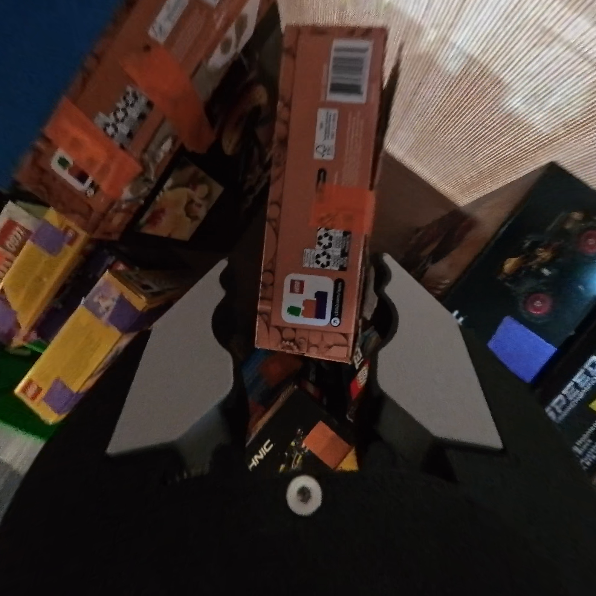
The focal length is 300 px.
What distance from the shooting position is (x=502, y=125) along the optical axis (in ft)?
0.817

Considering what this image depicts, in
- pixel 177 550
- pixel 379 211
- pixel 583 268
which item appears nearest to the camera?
pixel 177 550

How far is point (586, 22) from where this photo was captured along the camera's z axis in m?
0.151

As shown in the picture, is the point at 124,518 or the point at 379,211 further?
the point at 379,211

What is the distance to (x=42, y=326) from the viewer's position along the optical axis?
0.324m

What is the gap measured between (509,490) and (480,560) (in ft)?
0.053

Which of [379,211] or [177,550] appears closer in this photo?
[177,550]

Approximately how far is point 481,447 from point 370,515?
29 millimetres

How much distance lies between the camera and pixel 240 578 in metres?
0.044

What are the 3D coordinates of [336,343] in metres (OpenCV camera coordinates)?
(0.024, 0.026, 0.183)

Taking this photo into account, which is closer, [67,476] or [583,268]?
[67,476]

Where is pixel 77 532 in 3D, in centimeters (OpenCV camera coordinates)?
(-3.5, 3.8, 5.3)

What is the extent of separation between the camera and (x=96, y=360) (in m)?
0.271

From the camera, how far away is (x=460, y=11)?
188 millimetres

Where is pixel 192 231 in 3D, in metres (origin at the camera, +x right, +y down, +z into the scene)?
(-0.101, -0.065, 0.295)

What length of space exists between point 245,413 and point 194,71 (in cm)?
19.1

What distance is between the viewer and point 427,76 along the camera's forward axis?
254 mm

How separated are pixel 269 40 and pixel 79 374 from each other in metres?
0.306

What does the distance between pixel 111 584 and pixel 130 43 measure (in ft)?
0.773

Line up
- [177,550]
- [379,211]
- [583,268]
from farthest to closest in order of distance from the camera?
[379,211], [583,268], [177,550]

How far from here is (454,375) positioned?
0.075 m

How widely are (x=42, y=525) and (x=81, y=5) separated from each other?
25.0cm

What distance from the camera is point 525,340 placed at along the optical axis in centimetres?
16.9
